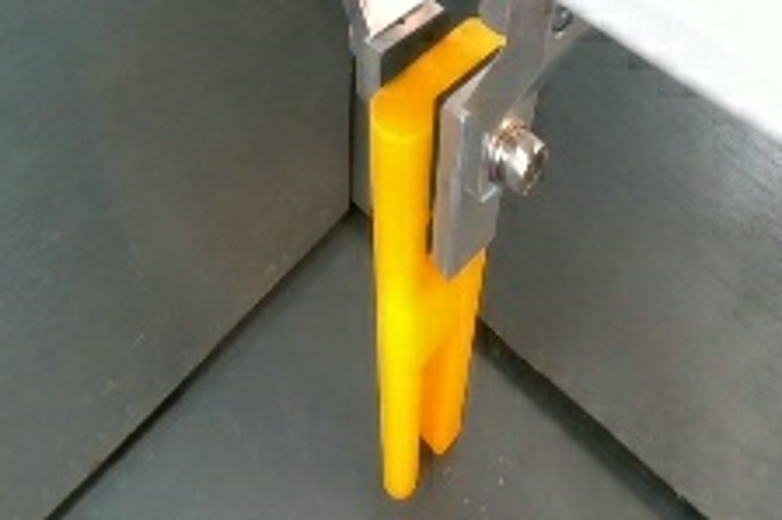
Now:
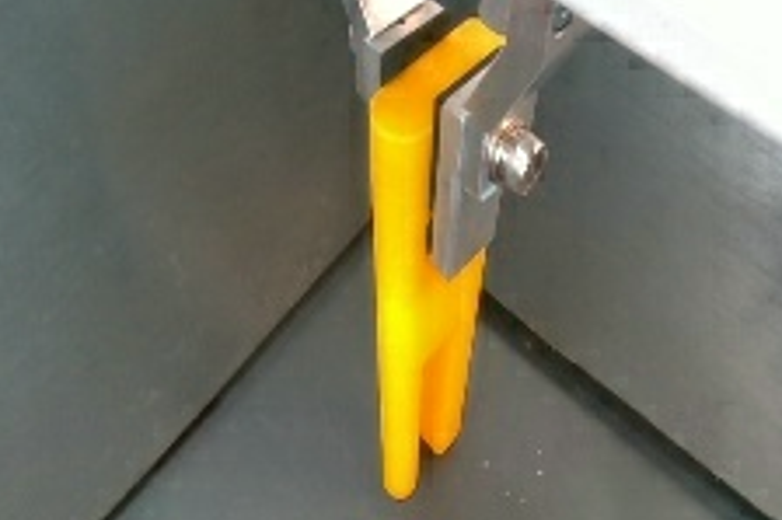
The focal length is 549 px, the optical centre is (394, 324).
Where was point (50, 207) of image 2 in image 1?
[5, 191]
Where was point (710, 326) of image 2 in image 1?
[675, 341]
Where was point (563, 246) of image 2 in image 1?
[532, 253]
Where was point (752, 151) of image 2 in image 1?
[721, 166]
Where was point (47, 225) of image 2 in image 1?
[1, 208]
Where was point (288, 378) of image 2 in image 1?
[251, 375]
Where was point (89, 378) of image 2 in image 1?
[42, 366]
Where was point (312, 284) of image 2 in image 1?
[280, 280]
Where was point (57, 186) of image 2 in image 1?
[13, 170]
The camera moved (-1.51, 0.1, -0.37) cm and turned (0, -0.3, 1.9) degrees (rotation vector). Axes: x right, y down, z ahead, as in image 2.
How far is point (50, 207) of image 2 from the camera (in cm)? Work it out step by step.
Match in image 1: (5, 191)
Lens distortion: small, but non-square pixels can throw off triangulation
Estimated depth ~ 21.9 cm
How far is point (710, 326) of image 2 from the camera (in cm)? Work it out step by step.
Match in image 1: (675, 341)
Lens distortion: small
Without the rotation = (675, 341) rotated by (0, 0.3, -1.9) degrees = (679, 332)
Disparity in x = 679 - 710 = -31 px
Pixels from centre = 679 - 394 = 285 px
Depth = (focal length * move right - pixels from centre * move ahead) / disparity = (549 * (-1.51) - 285 * (-0.37)) / (-31) = (-828.99 - (-105.45)) / (-31) = -723.54 / (-31) = 23.3 cm
